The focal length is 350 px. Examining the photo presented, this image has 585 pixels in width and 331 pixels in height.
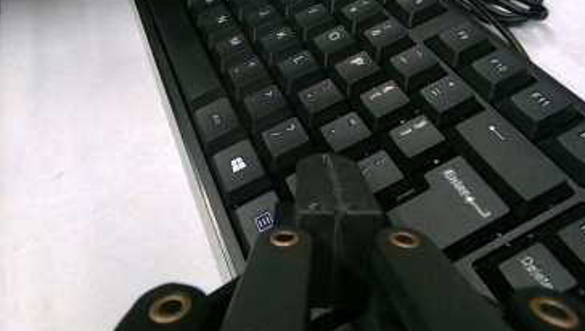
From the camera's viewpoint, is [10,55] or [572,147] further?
[10,55]

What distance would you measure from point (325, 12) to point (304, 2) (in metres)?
0.014

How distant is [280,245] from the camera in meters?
0.067

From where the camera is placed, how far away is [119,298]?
0.408 ft

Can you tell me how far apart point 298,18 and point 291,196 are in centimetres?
8.7

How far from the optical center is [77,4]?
0.228 metres

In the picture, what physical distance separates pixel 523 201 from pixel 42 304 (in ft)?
0.544

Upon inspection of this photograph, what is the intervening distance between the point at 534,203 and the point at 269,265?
0.274 ft

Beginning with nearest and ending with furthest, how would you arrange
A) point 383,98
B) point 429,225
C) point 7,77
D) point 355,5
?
point 429,225
point 383,98
point 355,5
point 7,77

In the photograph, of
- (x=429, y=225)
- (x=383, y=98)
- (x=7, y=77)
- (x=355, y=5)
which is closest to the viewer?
(x=429, y=225)

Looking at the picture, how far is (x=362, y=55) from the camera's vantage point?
0.455ft

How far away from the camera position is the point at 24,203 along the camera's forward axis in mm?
153

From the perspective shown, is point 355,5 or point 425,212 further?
point 355,5

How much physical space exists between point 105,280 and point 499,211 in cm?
13.5

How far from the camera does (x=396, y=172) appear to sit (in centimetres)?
11.2

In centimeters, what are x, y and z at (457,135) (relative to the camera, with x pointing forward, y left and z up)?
(11.5, -5.4, 1.0)

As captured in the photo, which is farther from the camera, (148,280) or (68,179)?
(68,179)

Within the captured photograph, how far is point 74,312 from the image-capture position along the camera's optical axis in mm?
125

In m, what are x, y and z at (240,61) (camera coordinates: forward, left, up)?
(0.151, 0.023, 0.045)

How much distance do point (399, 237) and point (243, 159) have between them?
7.0cm

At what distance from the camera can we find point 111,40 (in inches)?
7.96

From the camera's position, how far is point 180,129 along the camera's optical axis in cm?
14.5

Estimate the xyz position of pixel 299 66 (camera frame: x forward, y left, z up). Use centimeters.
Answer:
(14.1, -0.3, 4.0)
